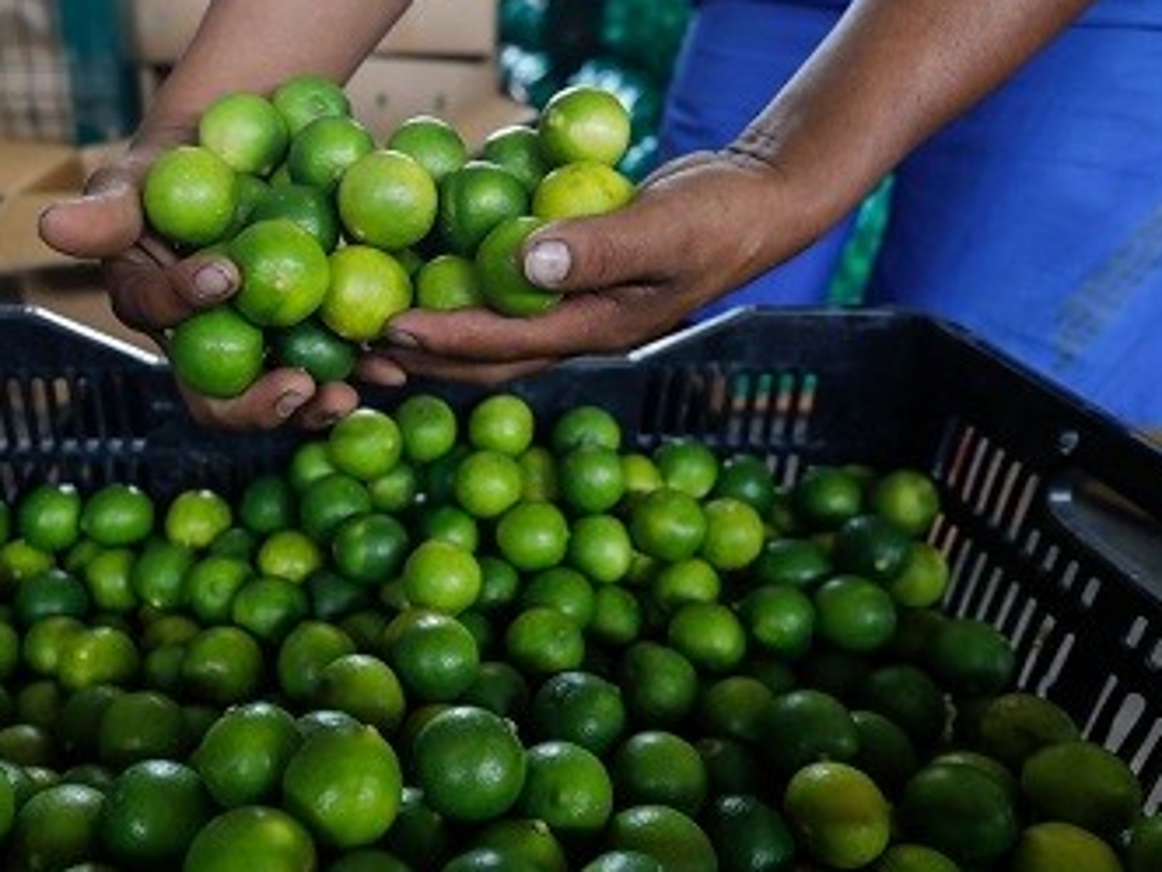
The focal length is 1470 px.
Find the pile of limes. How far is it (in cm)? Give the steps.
Location: (365, 218)
Edges: (180, 250), (624, 152)
Size in pixels = √((624 - 180)² + (250 - 152)²) = 455 px
True size ≈ 18.8 cm
Distance from the camera = focal length · true size / size in pixels = 1470 · 18.8 / 455 = 60.7 cm
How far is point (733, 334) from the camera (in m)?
0.699
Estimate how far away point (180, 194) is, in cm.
59.6
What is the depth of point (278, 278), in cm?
57.1
